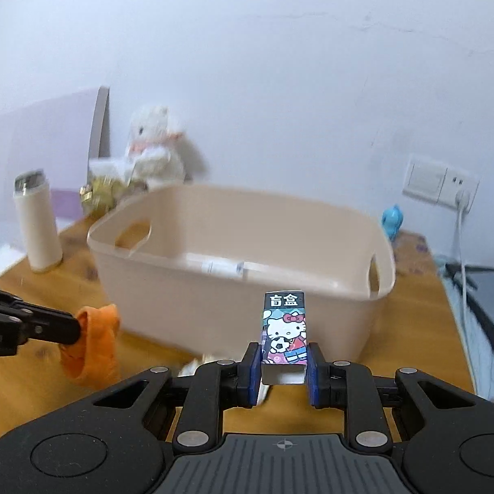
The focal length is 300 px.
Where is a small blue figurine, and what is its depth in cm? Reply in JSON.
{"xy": [392, 223], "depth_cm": 58.9}
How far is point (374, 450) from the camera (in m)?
0.054
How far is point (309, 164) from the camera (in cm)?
64.3
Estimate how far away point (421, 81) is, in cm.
48.5
